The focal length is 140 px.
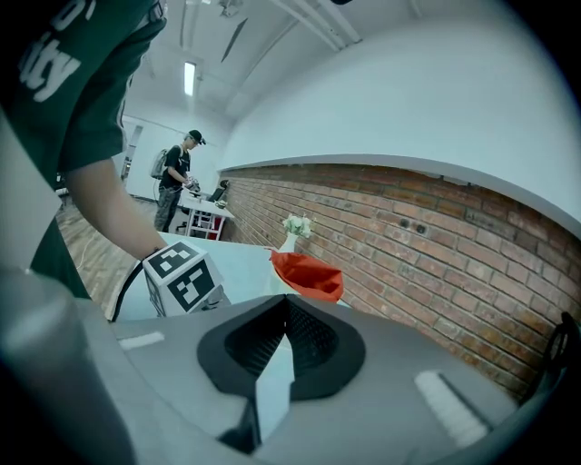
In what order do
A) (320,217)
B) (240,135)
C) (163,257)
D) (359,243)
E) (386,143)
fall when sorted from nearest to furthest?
1. (163,257)
2. (386,143)
3. (359,243)
4. (320,217)
5. (240,135)

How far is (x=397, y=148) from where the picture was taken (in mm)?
410

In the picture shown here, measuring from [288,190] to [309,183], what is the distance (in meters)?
0.23

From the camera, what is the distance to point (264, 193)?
55.13 inches

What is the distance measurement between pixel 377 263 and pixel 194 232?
8.926 feet

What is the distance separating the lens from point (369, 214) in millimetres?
599

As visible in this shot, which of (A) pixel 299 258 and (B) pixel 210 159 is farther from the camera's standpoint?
(B) pixel 210 159

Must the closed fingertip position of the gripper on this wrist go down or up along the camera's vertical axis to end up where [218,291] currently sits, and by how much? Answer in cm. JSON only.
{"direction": "down", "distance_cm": 3.3}

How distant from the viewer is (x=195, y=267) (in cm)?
13.3

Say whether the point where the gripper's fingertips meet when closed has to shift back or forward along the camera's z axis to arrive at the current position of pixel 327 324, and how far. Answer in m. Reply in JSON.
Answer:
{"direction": "back", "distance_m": 0.041}

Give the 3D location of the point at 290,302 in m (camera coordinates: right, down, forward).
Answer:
(0.001, 0.055, 0.097)

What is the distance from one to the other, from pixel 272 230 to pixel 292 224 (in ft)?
1.54

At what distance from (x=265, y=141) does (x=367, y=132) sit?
114.8cm

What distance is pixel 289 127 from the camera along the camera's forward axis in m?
1.03

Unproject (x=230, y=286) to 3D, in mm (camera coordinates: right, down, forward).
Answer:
(-212, 208, 458)

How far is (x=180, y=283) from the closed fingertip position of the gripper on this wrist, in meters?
0.11

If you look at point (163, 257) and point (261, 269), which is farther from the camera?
point (261, 269)

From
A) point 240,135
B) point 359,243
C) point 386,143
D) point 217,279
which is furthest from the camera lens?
point 240,135

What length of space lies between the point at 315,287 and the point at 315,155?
717 mm

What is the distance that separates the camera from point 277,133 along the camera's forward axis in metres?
1.18

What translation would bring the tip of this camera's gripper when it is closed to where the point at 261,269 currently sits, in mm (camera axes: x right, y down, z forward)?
(-128, 148, 568)

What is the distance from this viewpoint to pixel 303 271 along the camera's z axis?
39.3 cm

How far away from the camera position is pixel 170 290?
0.11m

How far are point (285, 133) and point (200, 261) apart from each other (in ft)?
4.19

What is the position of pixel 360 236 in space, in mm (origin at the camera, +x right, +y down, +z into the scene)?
(349, 34, 618)

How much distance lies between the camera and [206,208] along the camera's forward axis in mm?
1639

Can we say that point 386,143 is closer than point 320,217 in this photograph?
Yes
